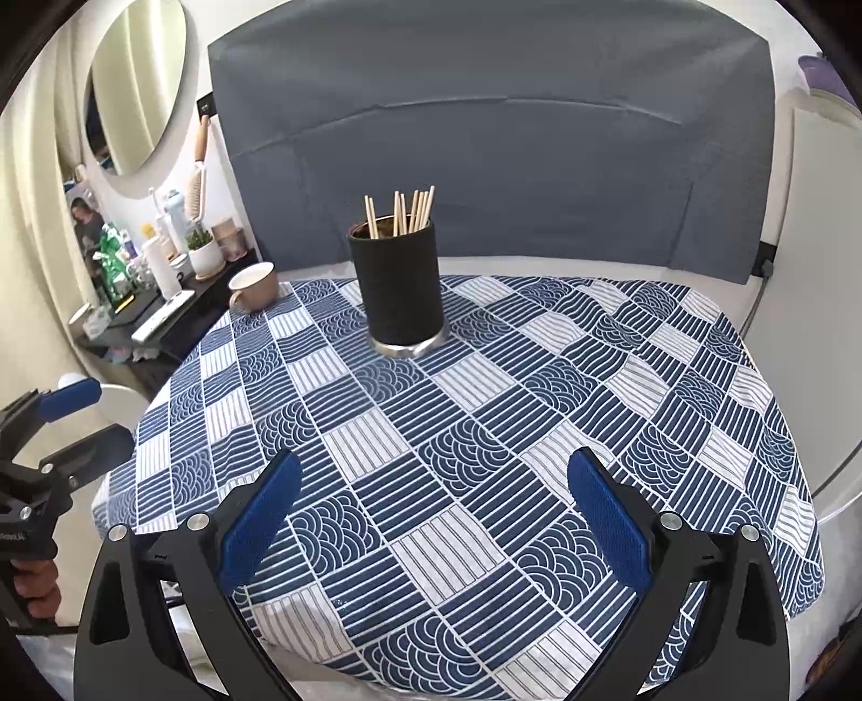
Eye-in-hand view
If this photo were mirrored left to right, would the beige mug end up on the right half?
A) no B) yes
B
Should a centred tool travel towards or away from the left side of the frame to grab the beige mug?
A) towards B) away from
A
